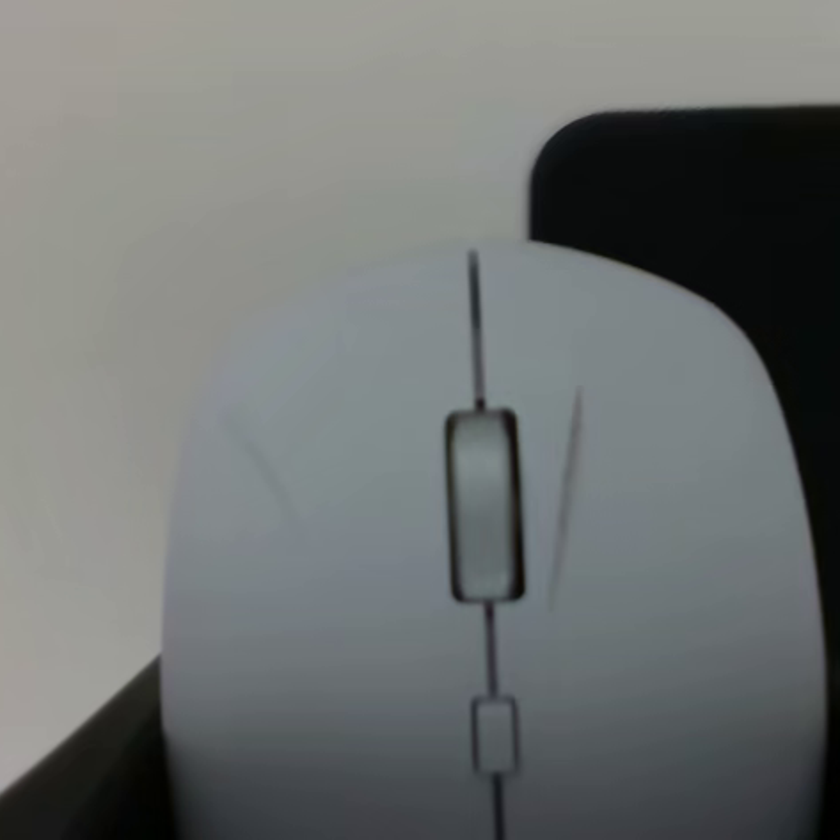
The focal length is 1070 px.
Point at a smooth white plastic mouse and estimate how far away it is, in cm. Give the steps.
Location: (491, 583)
Edges: (171, 542), (808, 542)
Size in the image = 808 - 171 = 637 px
Actual size ≈ 5.5 cm
Distance from the camera = focal length × actual size / size in the image = 1070 × 5.5 / 637 = 9.2 cm
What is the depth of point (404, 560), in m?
0.089
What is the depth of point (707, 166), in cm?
23.5
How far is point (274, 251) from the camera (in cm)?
23.6
